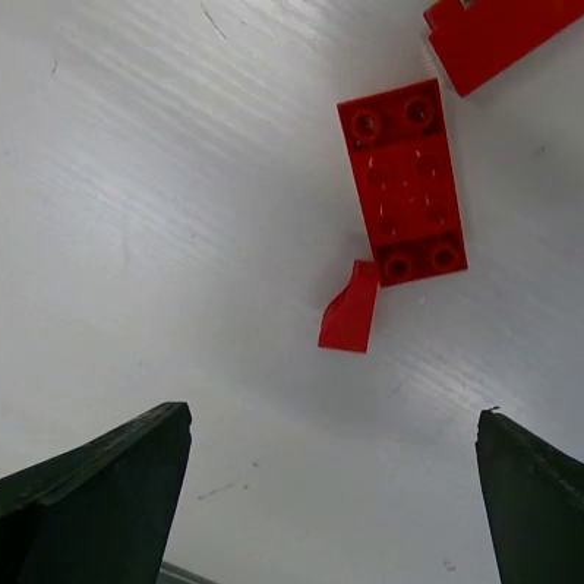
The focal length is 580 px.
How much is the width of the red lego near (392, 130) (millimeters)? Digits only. 31
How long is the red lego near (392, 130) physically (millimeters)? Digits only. 61
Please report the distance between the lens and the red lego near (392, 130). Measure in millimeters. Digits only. 180
